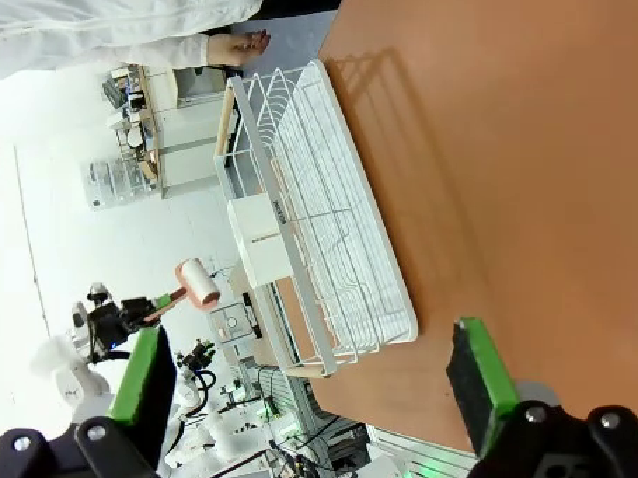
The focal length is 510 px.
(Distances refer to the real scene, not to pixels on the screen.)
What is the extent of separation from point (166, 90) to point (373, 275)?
4.247 m

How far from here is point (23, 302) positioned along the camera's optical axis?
427.9 cm

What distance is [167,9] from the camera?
2.331 ft

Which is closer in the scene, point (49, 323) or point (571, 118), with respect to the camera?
point (571, 118)

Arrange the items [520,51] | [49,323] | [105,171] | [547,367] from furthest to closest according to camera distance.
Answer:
[105,171] > [49,323] > [547,367] > [520,51]

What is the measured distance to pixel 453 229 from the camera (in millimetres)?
541

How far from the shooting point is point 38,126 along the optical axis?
4.482 metres

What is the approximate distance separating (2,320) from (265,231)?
445.3 centimetres

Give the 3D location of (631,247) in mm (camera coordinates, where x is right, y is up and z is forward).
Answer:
(225, -9, 318)

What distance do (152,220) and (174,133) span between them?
3.101 feet

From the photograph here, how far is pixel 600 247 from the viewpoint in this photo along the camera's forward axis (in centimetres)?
34.8

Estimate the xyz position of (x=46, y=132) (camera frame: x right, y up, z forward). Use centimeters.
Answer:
(-280.4, 106.7, 463.1)

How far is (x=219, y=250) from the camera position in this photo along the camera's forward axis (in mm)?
5354

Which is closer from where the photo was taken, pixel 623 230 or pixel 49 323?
pixel 623 230

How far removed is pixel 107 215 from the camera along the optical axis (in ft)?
16.065

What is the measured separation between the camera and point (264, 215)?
86.3 centimetres

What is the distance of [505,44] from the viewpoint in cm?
38.4

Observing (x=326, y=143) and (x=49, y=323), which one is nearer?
(x=326, y=143)

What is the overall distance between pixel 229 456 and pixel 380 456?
73.26 inches

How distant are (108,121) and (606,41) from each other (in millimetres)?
5402

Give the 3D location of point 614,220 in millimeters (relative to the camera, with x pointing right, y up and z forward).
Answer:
(216, 11, 328)

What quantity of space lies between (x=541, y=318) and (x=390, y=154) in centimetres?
29.1

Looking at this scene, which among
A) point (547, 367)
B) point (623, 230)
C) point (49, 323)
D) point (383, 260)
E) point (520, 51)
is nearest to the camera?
point (623, 230)
